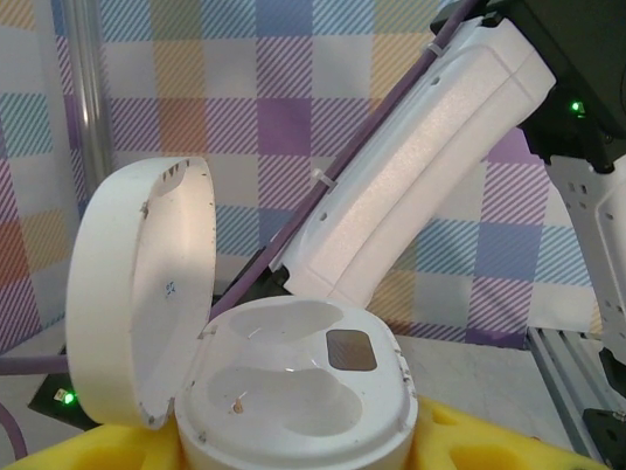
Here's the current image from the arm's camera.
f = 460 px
Compute the depth of the spot at x=225, y=101 in camera coordinates. Answer in metres. A rough figure will do.
Answer: 0.74 metres
How far off is the spot at x=582, y=297 from whoever took this picture? Answer in metres. A rough figure will do.
Answer: 0.70 metres
What distance separates the spot at x=452, y=182 from the camera? Answer in metres. A rough figure will do.
Answer: 0.25 metres
what's the real distance the spot at x=225, y=101 to the spot at x=452, y=182
Answer in metres. A rough figure will do.
Answer: 0.56 metres
How far is the spot at x=104, y=174 to the spot at x=140, y=68? Answer in metres. A rough figure will do.
Answer: 0.19 metres
How far is the spot at x=325, y=52 from me, looking through this camera? Answer in metres. A rough figure will do.
Answer: 0.69 metres
distance camera the spot at x=473, y=270
Answer in metres. A rough figure will do.
Answer: 0.72 metres
